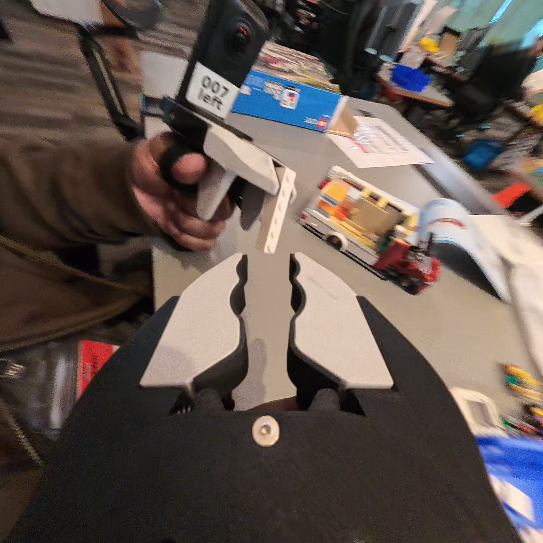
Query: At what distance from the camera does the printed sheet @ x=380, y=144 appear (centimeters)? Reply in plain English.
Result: Seen from the camera, the printed sheet @ x=380, y=144 lies at a depth of 57.8 cm.
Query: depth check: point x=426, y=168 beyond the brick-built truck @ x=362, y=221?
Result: Yes.
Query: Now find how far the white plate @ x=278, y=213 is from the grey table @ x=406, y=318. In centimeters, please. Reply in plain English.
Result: The vector from the grey table @ x=406, y=318 to the white plate @ x=278, y=213 has a length of 23.8 cm.
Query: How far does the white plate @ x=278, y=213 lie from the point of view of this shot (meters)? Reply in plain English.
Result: The distance between the lens and the white plate @ x=278, y=213 is 0.133 m.
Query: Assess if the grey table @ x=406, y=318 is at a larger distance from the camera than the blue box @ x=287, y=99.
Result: No.
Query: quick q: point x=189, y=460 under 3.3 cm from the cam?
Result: No.
